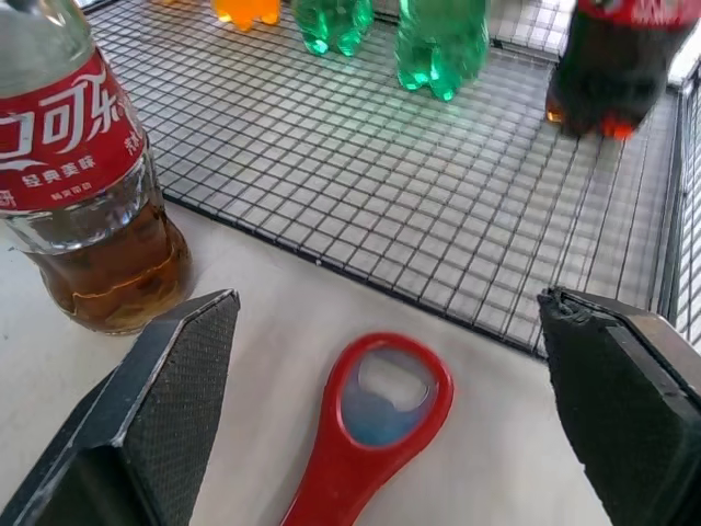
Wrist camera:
**Need the closer of pixel 639,60 and pixel 641,330 to the camera.**
pixel 641,330

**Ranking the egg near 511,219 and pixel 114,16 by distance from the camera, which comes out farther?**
This photo doesn't show any egg.

**Which is closer: pixel 408,457, pixel 262,340?**
pixel 408,457

